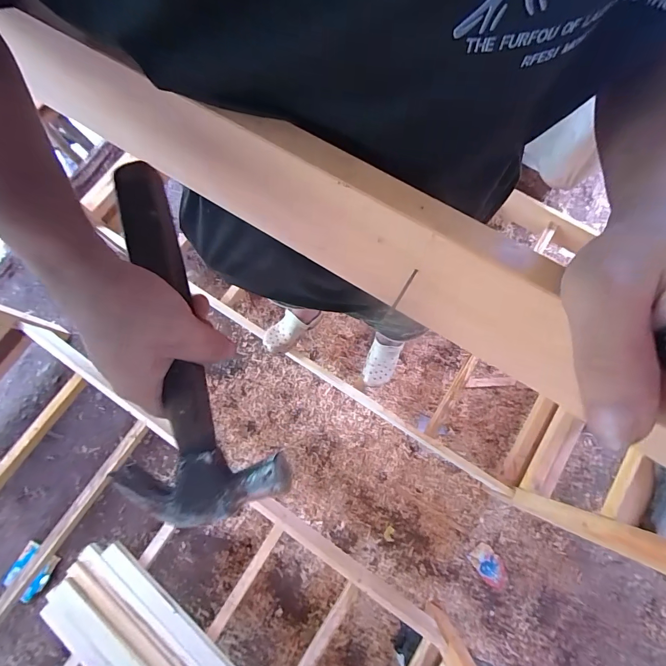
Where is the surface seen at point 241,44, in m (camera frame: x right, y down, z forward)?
(-0.049, -0.154, 0.193)

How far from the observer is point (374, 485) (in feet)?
4.682

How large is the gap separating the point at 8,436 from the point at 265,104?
5.928 ft

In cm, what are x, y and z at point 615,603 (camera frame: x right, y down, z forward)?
(104.1, 100.0, 132.8)

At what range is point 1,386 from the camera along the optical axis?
1467 mm

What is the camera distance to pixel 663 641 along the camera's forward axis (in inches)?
50.91

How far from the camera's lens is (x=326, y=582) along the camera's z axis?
134.2cm

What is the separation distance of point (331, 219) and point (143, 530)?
1.582 m

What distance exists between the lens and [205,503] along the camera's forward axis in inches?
10.03

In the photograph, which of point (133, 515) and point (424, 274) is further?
point (133, 515)

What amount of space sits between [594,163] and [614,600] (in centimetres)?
163.4

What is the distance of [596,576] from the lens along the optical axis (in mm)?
1354

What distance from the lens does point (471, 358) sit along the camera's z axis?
1335mm

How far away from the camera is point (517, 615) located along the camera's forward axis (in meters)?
1.316

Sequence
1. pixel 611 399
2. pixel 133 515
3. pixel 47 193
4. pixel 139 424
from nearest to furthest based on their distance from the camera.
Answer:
pixel 611 399, pixel 47 193, pixel 139 424, pixel 133 515

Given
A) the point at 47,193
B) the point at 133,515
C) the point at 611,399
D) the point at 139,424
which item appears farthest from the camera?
the point at 133,515

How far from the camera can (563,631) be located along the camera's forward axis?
4.253ft

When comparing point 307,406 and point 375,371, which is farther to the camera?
point 307,406

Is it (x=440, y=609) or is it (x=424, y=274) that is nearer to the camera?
(x=424, y=274)

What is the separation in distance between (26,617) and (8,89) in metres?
1.789

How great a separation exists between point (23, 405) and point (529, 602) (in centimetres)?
210.1

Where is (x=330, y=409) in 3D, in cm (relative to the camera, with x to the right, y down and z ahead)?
(-1.0, 31.9, 150.2)

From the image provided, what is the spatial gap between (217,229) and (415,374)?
122.4cm
